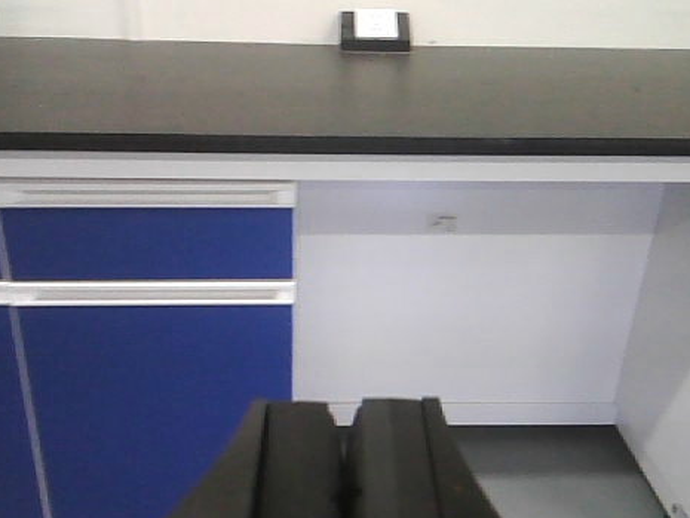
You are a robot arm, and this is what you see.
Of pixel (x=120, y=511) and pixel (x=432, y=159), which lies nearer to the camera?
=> Pixel (x=432, y=159)
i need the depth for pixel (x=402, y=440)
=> Around 101 mm
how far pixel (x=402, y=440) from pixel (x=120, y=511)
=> Around 1205 mm
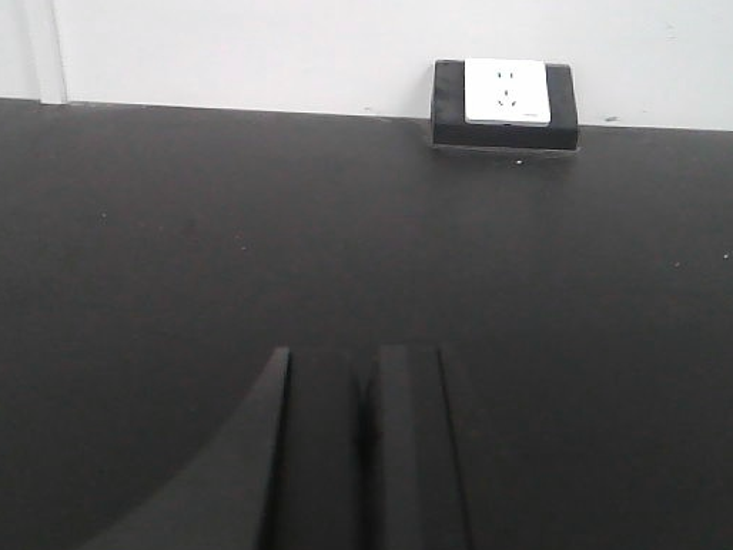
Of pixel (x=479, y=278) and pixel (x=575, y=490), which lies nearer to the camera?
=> Pixel (x=575, y=490)
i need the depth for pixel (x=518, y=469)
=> Around 340 mm
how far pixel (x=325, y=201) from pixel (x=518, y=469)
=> Around 308 mm
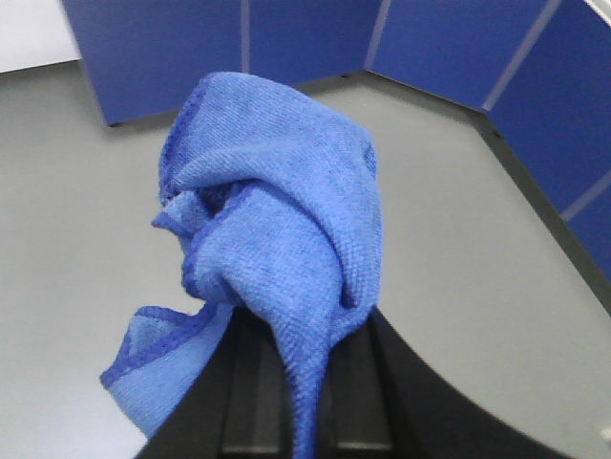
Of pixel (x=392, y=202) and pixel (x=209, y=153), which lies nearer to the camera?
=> Pixel (x=209, y=153)
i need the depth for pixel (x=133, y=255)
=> Around 1164 mm
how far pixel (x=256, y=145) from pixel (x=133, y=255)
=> Around 1134 mm
